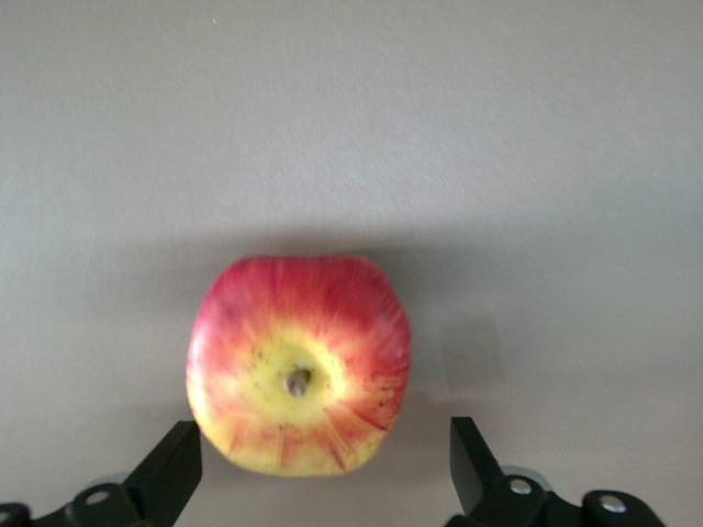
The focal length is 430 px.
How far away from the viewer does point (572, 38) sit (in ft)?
0.523

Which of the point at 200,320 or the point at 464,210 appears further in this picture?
the point at 464,210

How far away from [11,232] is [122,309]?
0.051m

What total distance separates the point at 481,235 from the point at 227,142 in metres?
0.104

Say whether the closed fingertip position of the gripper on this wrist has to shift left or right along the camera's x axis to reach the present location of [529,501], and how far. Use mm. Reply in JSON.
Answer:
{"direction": "right", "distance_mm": 51}

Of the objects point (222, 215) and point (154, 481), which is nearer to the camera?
point (154, 481)

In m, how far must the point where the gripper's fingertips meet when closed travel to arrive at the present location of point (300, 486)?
0.035

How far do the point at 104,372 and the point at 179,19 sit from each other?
0.140 metres

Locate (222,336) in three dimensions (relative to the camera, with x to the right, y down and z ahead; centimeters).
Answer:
(-3.6, 1.8, 11.4)

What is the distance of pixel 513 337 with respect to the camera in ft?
0.564

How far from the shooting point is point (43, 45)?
0.157 m

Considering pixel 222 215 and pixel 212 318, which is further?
pixel 222 215

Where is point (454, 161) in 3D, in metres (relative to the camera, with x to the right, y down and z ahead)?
(0.038, -0.041, 0.164)

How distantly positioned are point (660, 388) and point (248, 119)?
19.9cm

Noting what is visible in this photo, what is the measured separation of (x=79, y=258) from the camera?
16.5 centimetres

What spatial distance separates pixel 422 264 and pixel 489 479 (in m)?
0.080

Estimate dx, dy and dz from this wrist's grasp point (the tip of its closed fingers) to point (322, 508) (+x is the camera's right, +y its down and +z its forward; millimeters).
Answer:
(-3, 40, 15)

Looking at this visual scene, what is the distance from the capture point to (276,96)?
160 millimetres

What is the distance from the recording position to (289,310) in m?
0.112

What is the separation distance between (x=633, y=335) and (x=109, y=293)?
21.2cm

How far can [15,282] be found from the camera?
0.166 metres

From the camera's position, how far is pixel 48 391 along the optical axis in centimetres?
17.1

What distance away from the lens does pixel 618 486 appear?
0.591ft

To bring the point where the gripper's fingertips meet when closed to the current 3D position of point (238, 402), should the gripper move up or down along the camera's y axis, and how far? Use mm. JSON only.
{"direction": "up", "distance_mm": 27}

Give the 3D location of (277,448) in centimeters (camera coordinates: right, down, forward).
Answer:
(-2.1, 4.8, 11.3)
